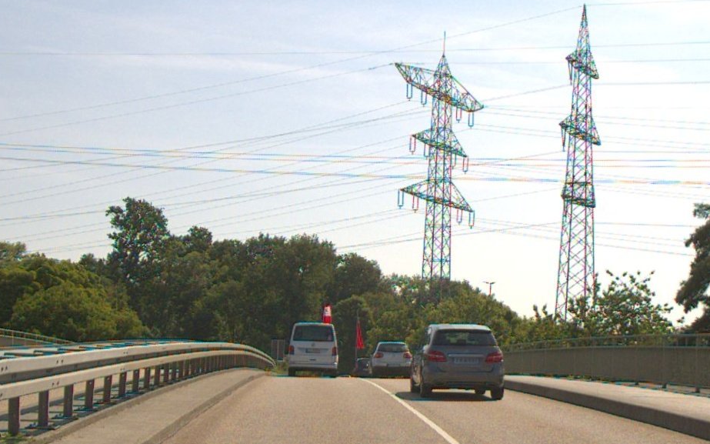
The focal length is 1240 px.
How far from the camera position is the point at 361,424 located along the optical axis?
1728cm

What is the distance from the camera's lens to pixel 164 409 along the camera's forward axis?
55.1 feet

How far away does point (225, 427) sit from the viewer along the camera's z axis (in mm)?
15977

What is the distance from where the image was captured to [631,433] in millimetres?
16688

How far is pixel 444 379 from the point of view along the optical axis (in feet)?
83.1

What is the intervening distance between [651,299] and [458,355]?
152 feet

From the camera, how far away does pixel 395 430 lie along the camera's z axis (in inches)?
641

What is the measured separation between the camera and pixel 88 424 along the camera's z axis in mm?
13705

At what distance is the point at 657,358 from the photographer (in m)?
30.2

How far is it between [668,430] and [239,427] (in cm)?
595

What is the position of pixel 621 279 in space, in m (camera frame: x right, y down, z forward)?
(15.03, 3.08, 69.72)

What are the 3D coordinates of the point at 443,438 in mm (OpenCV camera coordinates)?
(1107, 2566, 15355)

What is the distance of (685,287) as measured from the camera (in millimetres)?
35822

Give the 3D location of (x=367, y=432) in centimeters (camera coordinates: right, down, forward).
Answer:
(16, 258, 1582)

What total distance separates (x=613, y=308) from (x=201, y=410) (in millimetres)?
54438
